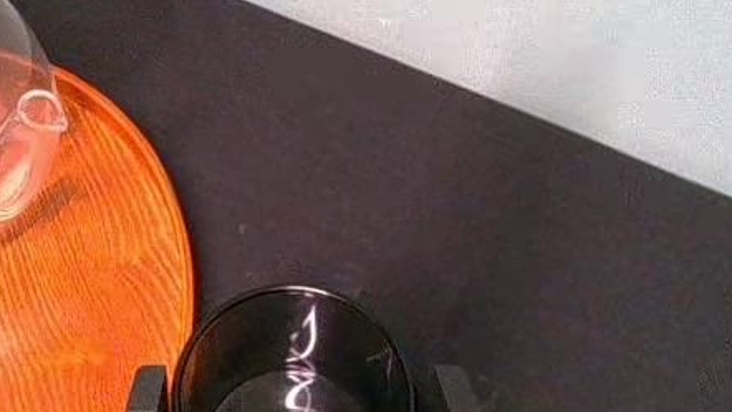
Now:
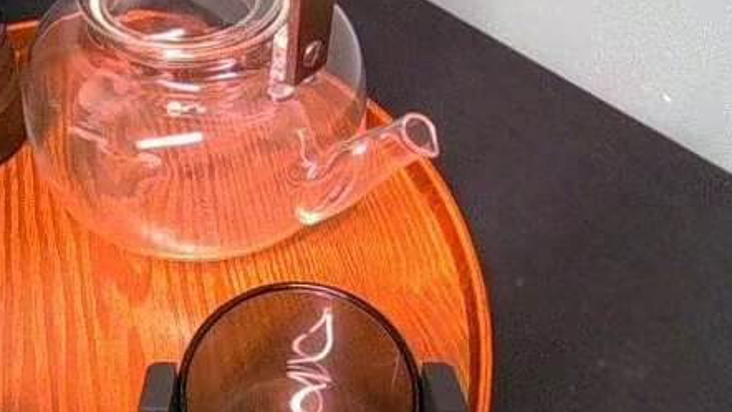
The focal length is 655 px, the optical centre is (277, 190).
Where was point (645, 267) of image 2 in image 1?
[363, 187]
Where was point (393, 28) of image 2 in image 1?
[124, 2]
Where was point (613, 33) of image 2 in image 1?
out of view
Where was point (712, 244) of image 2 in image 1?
[426, 151]
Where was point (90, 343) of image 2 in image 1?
out of view
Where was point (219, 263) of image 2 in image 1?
out of view
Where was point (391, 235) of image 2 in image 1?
[111, 212]
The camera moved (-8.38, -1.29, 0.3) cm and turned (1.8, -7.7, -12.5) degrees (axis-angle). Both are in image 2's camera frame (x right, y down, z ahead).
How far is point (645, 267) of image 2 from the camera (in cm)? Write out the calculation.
In image 1: (363, 187)
Lens distortion: small
Corrected for the turn = (363, 187) rotated by (-1.8, 7.7, 12.5) degrees = (450, 237)
Disparity in x = 450 - 645 = -195 px
Pixels from centre = 450 - 277 = 173 px
Depth = (focal length · move right - pixels from centre · move ahead) / disparity = (655 · (-8.38) - 173 · 0.3) / (-195) = (-5488.9 - 51.9) / (-195) = -5540.8 / (-195) = 28.4 cm
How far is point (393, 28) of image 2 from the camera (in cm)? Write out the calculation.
In image 1: (124, 2)
Lens distortion: small
Corrected for the turn = (124, 2) rotated by (-1.8, 7.7, 12.5) degrees = (255, 9)
Disparity in x = 255 - 393 = -138 px
Pixels from centre = 255 - 277 = -22 px
Depth = (focal length · move right - pixels from centre · move ahead) / disparity = (655 · (-8.38) - (-22) · 0.3) / (-138) = (-5488.9 - (-6.6)) / (-138) = -5482.3 / (-138) = 39.7 cm
